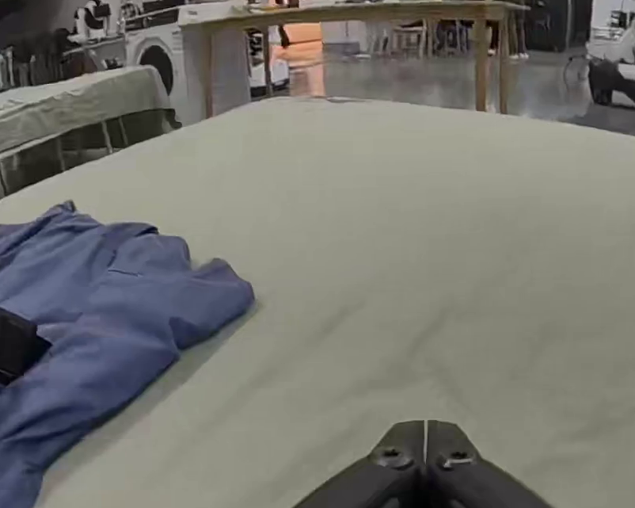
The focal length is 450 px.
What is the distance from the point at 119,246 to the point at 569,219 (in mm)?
526

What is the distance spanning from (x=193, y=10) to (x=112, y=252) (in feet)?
7.838

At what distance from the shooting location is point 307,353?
328mm

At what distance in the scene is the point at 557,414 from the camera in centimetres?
24.0

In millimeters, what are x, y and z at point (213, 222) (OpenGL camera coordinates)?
(-132, 38, -562)

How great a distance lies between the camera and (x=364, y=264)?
1.416ft

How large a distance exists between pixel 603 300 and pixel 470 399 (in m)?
0.166

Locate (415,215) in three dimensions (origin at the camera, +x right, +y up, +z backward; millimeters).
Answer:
(114, 46, -517)

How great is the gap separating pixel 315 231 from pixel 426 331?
21.1cm

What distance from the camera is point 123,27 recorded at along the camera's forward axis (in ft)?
8.608

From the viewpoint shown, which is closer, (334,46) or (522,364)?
(522,364)

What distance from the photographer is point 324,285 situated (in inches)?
15.99

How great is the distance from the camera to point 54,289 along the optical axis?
432mm

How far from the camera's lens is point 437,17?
5.320ft

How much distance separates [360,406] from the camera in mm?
278

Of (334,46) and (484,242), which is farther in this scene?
(334,46)

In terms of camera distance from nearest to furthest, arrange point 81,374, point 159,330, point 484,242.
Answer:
point 81,374, point 159,330, point 484,242

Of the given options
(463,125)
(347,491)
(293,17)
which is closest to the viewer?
(347,491)

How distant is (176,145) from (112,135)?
1.272 meters

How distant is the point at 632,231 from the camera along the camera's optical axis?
0.419 meters

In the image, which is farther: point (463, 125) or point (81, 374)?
point (463, 125)

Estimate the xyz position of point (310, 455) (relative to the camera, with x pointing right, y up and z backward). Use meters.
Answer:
(-0.008, -0.117, -0.249)

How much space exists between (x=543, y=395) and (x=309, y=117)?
2.953 ft
